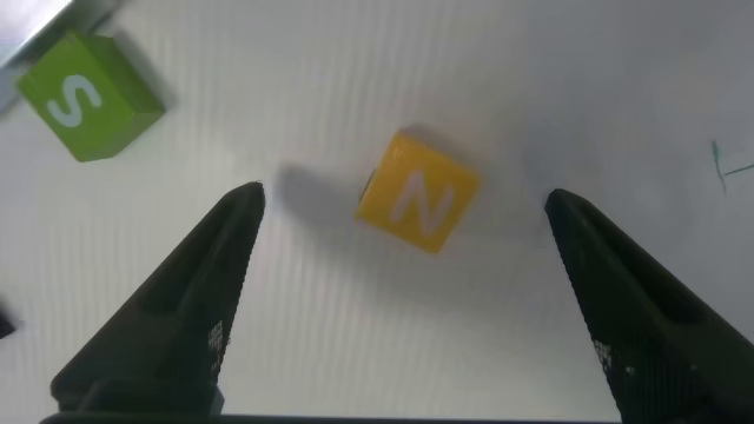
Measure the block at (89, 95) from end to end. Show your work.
Real size ≈ 3.2 cm
Opposite edges: (51, 128), (129, 62)
Size in the image = √((129 − 51)² + (128 − 62)²) = 102 px
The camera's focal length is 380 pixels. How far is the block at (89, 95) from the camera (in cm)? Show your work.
Depth = focal length × real size / size in the image = 380 × 3.2 / 102 = 11.9 cm
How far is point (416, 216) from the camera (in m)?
0.12
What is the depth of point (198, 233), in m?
0.09
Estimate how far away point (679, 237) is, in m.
0.13
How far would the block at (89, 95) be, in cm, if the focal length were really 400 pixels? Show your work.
Depth = focal length × real size / size in the image = 400 × 3.2 / 102 = 12.5 cm
